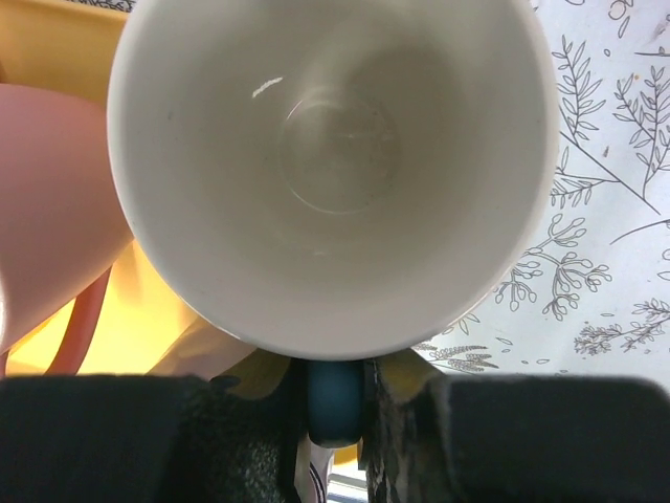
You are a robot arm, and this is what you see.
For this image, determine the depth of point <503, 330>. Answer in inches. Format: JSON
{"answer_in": 8.2}
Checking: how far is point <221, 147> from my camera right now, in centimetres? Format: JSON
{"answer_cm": 10.5}
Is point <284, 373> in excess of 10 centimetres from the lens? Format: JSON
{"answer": false}
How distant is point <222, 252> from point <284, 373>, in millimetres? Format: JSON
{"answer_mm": 29}
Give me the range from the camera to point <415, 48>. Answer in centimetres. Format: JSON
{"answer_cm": 10.0}
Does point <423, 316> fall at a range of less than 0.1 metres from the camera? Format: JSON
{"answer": true}
